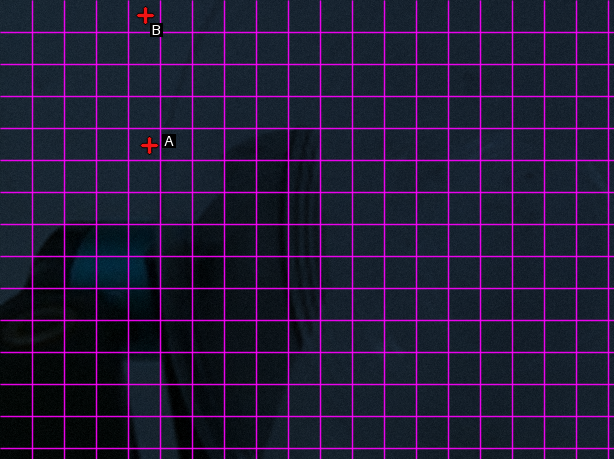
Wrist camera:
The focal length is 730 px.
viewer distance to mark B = 0.224 m
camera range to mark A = 0.215 m
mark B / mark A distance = 0.041 m
